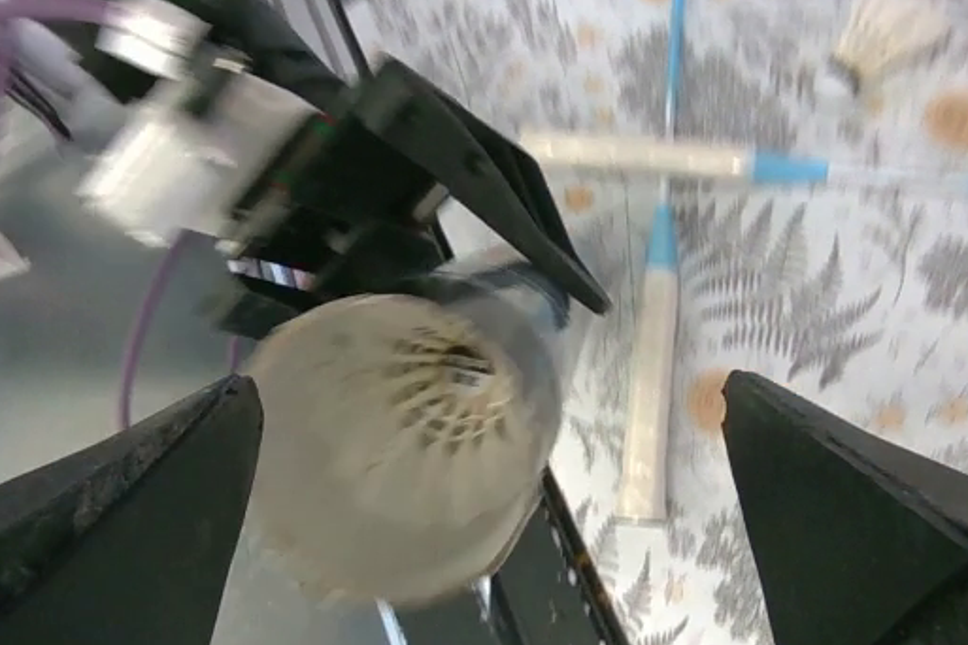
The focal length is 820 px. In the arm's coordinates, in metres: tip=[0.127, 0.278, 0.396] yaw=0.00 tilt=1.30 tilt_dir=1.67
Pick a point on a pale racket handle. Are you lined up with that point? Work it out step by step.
Pale racket handle: at (638, 508)
Spot straight below the gripper: (548, 434)
Gap right in the image ≈ -0.033 m (measured parallel to the ground, though from here the point appears right of the landing spot)
Gap up in the image ≈ 0.028 m (measured parallel to the ground, though from here the point appears below the landing spot)
Image right, in the arm's axes = (cos(yaw), sin(yaw)) = (cos(0.00), sin(0.00)) = (1.000, 0.000)
Image up, in the arm's axes = (-sin(yaw), cos(yaw)) = (0.000, 1.000)
Move = gap right × image right + gap up × image up = -0.033 × (1.000, 0.000) + 0.028 × (0.000, 1.000) = (-0.033, 0.028) m
Target = tip + move = (0.127, 0.278) + (-0.033, 0.028) = (0.094, 0.306) m
Distance to move = √((-0.033)² + 0.028²) = 0.043 m
Lined up (within 0.02 m)? 0.043 ≥ 0.02, so no
